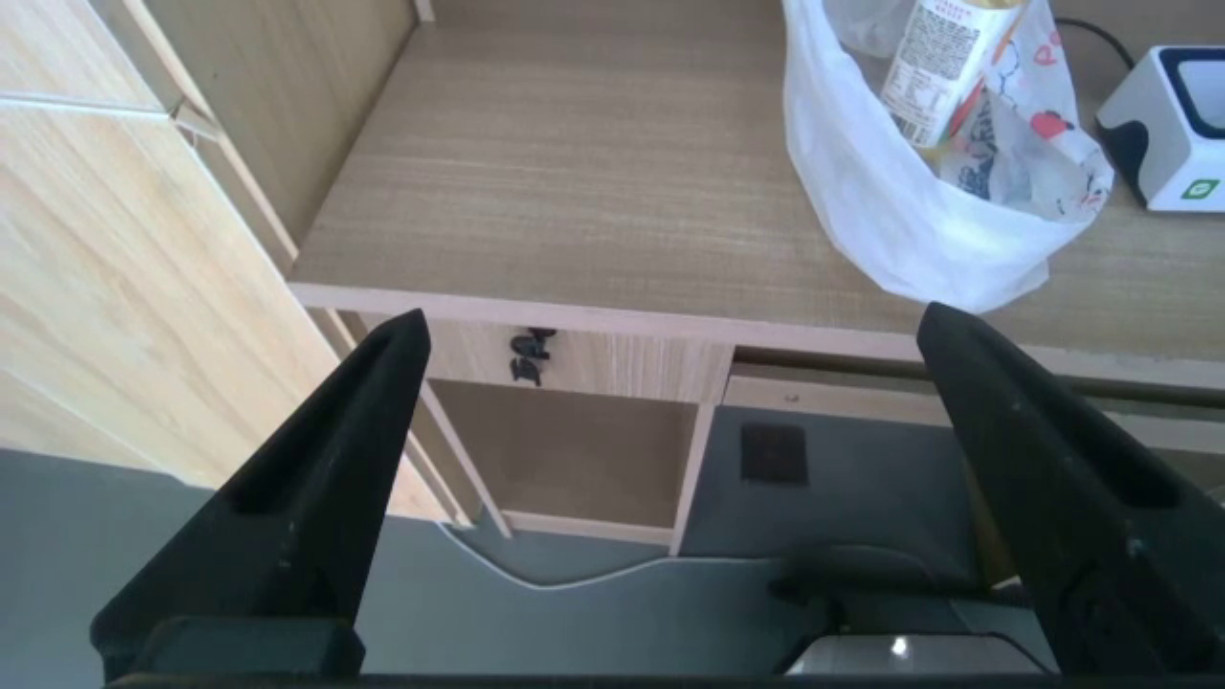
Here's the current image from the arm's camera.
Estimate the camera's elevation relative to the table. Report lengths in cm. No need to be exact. 34cm.
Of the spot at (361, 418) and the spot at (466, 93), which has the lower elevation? The spot at (466, 93).
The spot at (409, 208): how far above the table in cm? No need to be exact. 0cm.
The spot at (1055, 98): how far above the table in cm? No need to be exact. 5cm.
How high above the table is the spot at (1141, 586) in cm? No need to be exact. 26cm.
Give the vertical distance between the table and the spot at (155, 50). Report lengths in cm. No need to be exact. 14cm.
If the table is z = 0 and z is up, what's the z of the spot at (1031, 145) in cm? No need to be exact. 3cm.
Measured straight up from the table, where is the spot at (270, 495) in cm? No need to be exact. 26cm.
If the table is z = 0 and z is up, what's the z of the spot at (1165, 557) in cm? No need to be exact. 26cm.
